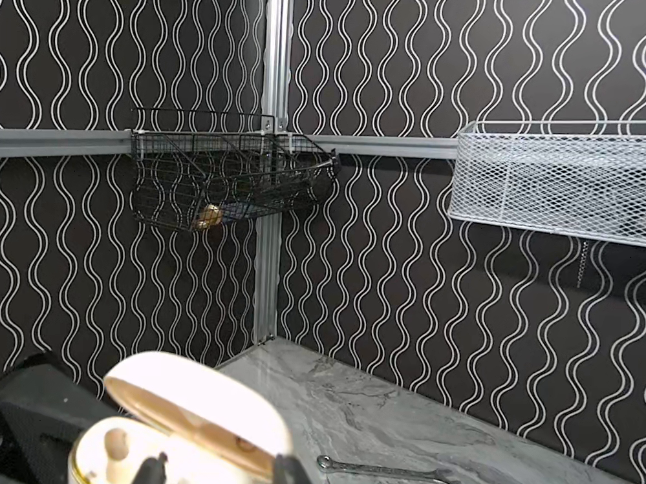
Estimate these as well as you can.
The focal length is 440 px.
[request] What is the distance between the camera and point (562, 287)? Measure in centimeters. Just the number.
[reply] 72.4
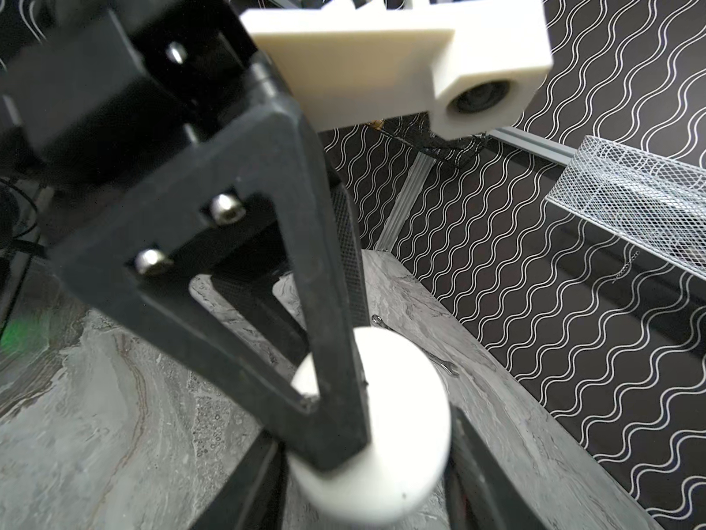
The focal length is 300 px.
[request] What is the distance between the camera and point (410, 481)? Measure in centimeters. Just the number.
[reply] 7.7
